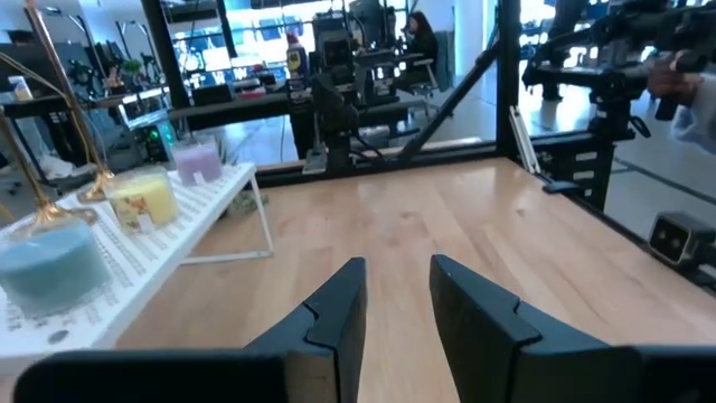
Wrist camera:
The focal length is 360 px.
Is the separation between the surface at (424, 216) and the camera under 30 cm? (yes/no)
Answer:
no
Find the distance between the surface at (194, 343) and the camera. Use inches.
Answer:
Somewhere near 14.8 in.
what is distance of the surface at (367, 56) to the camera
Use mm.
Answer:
Roughly 609 mm.
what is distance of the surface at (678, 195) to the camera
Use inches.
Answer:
Roughly 91.1 in.
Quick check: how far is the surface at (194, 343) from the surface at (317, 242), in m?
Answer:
It comes to 0.219 m.
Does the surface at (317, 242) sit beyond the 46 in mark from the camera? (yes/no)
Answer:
no
